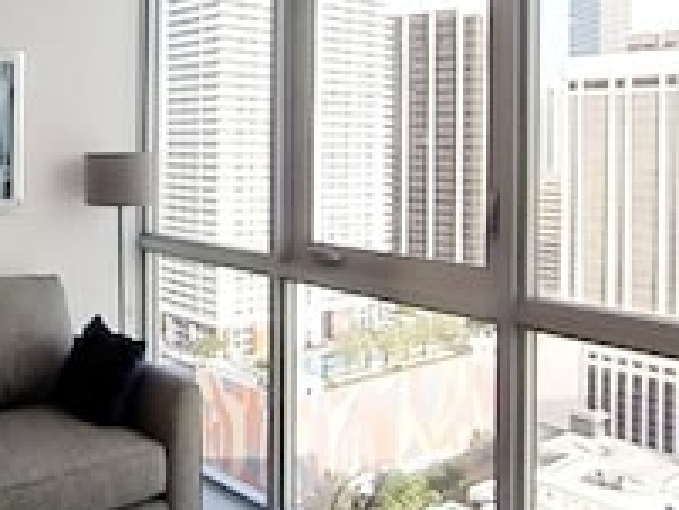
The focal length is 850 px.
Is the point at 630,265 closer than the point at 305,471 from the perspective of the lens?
Yes

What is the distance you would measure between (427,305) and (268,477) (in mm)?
1065

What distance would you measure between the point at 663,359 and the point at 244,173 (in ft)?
5.48

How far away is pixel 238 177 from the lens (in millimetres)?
3564

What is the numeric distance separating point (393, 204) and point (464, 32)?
595mm

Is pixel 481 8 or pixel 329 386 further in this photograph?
pixel 329 386

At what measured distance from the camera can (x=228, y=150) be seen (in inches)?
142

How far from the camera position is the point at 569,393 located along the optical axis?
2.71 metres

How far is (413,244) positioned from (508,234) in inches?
14.4

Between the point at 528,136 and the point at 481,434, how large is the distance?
35.7 inches

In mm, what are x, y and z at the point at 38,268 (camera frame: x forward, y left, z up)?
(3463, 1280, -63)

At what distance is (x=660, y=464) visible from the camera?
102 inches

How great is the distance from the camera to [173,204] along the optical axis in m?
3.82

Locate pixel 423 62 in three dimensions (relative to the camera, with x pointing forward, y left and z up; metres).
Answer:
(2.95, -0.24, 0.63)

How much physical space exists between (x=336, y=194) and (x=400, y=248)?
367mm

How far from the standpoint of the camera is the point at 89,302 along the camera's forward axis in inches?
146

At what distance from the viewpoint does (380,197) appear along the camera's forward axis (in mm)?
3089

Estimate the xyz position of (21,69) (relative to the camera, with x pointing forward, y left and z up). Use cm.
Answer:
(332, 131, 78)

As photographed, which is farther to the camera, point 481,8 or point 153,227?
point 153,227

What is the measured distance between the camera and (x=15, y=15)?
3303mm

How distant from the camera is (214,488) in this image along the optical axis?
366cm
